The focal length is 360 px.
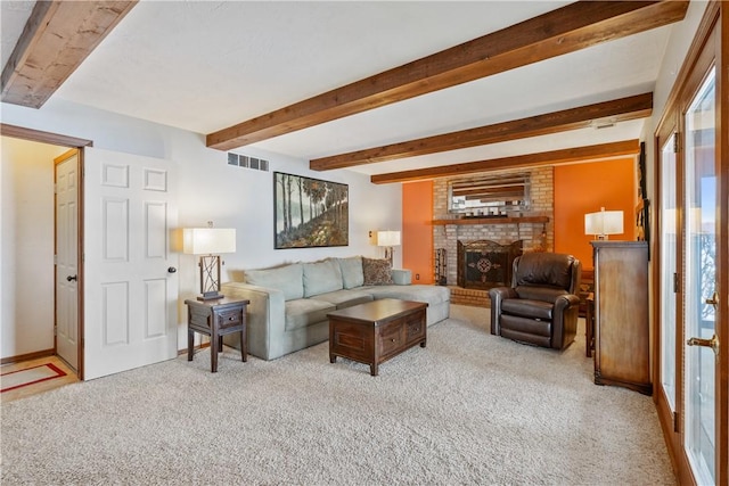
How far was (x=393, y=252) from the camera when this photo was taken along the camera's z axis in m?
7.33

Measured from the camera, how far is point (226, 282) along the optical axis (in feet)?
13.9

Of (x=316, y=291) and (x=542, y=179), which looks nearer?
(x=316, y=291)

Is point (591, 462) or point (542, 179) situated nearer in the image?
point (591, 462)

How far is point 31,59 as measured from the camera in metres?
2.17

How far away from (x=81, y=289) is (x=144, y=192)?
1.01m

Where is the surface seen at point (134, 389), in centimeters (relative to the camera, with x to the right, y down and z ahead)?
(-186, 119, 290)

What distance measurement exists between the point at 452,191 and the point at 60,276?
5.91 meters

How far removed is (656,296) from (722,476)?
178cm

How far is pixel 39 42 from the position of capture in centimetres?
198

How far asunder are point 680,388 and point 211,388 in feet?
10.1

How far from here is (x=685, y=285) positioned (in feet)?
5.88

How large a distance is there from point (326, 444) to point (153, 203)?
2.80 metres

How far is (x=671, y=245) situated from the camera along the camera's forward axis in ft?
7.34

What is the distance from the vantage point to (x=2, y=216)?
3477 millimetres

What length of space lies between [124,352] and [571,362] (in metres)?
4.23

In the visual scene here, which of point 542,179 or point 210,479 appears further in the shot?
point 542,179

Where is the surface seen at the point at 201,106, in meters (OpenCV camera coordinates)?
(-1.46, -1.22, 3.21)

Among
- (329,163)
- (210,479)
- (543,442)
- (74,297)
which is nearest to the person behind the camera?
(210,479)

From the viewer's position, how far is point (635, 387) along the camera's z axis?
2.80 metres

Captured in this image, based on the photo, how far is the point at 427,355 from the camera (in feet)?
12.1

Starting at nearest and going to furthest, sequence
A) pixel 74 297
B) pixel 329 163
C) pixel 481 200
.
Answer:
pixel 74 297
pixel 329 163
pixel 481 200

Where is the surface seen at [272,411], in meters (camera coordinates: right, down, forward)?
(-0.64, 1.18, 2.52)
